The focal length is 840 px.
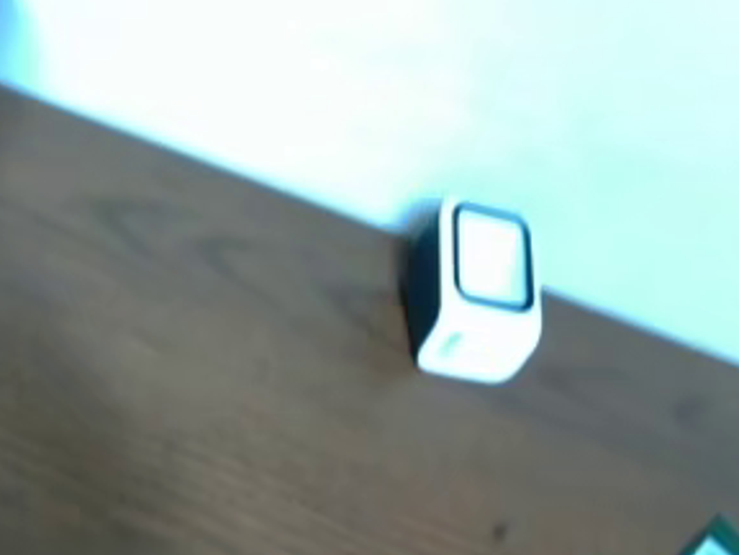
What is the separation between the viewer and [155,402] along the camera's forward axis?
0.536 metres

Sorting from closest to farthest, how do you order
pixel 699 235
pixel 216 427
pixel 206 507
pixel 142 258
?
1. pixel 206 507
2. pixel 216 427
3. pixel 142 258
4. pixel 699 235

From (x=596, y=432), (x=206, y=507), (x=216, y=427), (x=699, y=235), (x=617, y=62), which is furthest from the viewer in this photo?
(x=699, y=235)

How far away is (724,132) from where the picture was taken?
2.296ft

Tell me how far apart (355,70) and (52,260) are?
0.273 metres

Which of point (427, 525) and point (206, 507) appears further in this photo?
point (427, 525)

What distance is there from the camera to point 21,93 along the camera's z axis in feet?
2.186

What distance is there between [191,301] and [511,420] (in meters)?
0.269

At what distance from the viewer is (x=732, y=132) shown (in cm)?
70.0

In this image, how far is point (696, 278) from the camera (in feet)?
2.644

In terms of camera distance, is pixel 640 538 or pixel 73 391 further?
pixel 640 538

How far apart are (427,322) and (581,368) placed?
0.178 m

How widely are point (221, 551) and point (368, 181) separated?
1.176ft

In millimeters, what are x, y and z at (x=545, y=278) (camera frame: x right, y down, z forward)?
(155, 2, 810)

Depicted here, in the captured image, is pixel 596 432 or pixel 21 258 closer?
pixel 21 258

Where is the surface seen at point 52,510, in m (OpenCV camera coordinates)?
(-0.183, 0.135, 0.455)

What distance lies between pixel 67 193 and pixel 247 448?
9.60 inches

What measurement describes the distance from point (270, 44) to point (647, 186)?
1.077 feet

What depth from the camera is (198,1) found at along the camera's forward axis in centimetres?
62.0

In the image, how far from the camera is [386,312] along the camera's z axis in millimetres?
694

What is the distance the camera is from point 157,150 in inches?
27.43

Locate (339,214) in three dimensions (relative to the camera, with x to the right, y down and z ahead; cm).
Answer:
(-2.9, -5.5, 75.0)

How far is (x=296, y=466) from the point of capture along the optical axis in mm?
557
